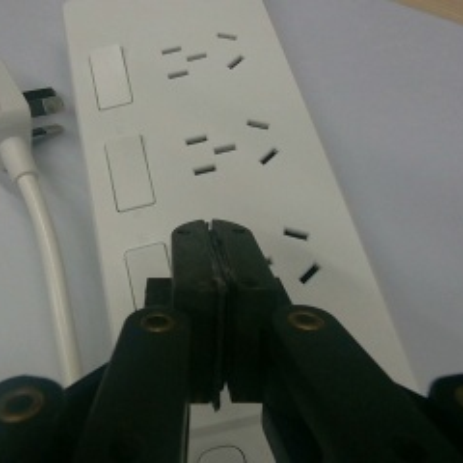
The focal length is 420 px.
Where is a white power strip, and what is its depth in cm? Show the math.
Position in the image: (203, 151)
Edge pixels: (95, 217), (335, 179)
Span in the image = √((335 − 95)² + (217 − 179)²) = 243 px
Actual span ≈ 8.4 cm
Distance = focal length × actual span ÷ span in the image = 420 × 8.4 ÷ 243 = 14.5 cm
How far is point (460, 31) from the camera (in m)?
0.187
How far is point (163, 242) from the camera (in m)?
0.141
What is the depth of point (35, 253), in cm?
17.1
